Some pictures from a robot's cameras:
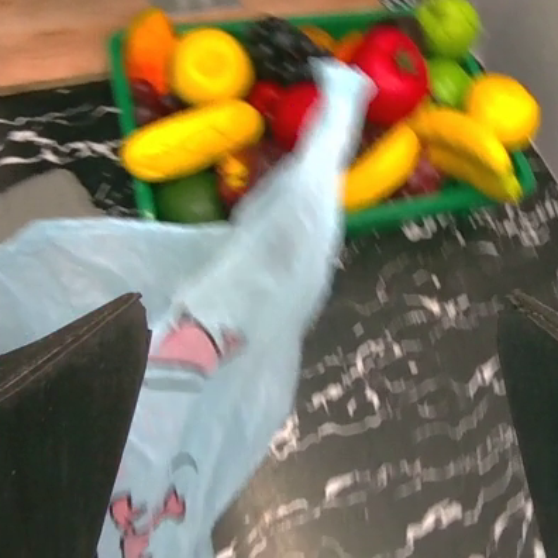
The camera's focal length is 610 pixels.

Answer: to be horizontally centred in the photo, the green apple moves left.
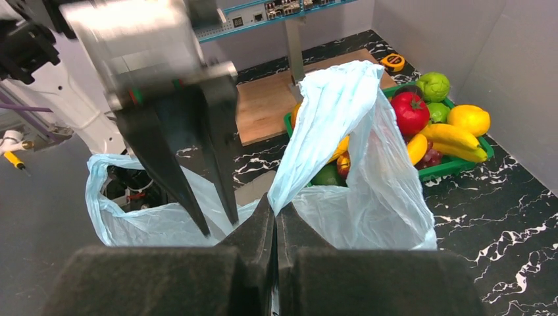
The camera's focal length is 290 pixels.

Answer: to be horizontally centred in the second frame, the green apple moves left.
